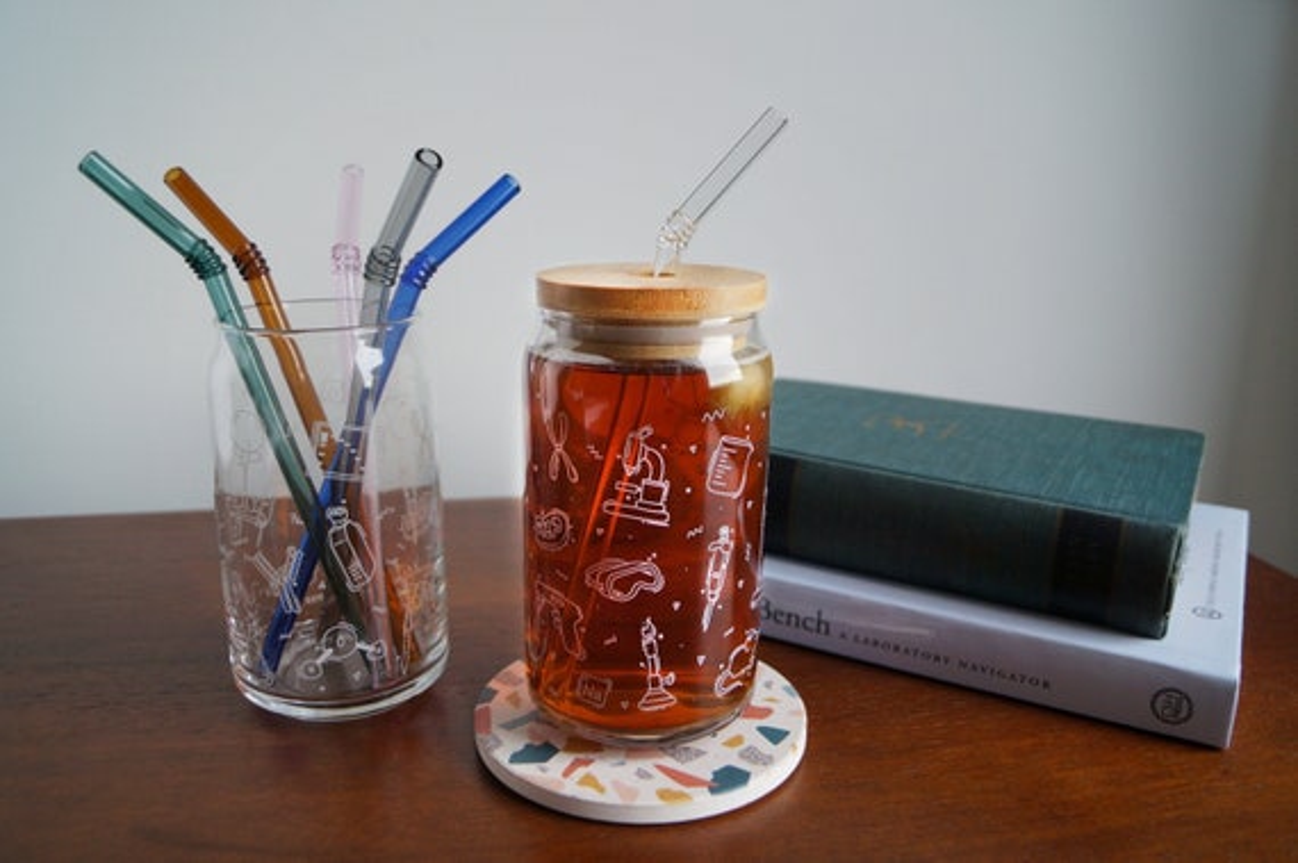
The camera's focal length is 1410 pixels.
**Question:** Is the white book located at x=1039, y=640 at a shallower depth than the bamboo lid?
**Answer:** No

**Question:** the depth at the blue glass straw located at x=372, y=397 (m)? Just the number.
**Answer:** 0.456

**Question:** Guess how far the surface at x=290, y=130 is from the lens. (in m) Just the number.
**Answer:** 0.659

**Question:** Is the brown glass straw located at x=263, y=303 at less than 0.19 m from the camera?
**Answer:** No

**Question:** If I'm looking through this camera, how far away is the green hardcover book located at x=984, y=502 (m)? Just the number.
**Answer:** 0.503

